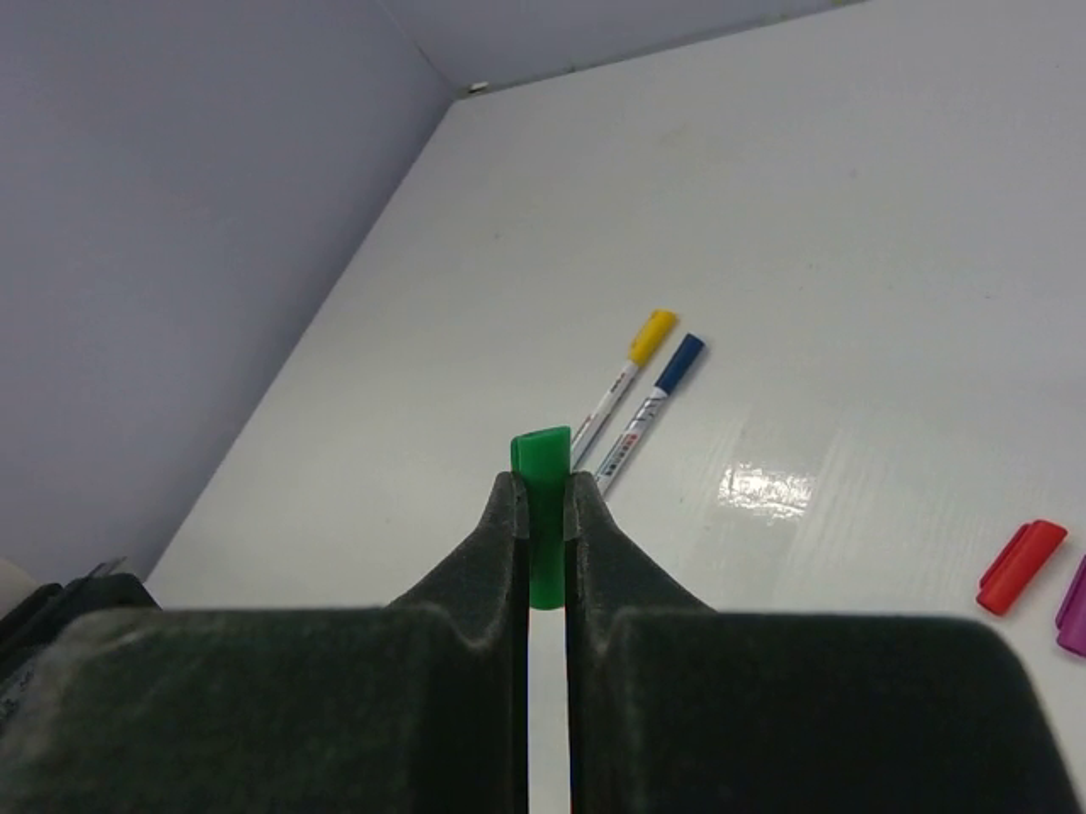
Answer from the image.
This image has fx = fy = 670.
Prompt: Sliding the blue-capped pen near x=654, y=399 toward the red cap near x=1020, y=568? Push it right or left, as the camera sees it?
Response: Right

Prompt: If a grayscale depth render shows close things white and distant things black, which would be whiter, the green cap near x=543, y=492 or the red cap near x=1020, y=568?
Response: The green cap

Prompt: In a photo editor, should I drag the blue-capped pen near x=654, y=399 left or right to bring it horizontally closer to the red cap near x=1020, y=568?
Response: Right

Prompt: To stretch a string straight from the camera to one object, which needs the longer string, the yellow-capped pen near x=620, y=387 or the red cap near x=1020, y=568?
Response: The yellow-capped pen

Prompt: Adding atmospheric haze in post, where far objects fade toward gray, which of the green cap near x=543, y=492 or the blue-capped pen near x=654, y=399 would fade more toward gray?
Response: The blue-capped pen

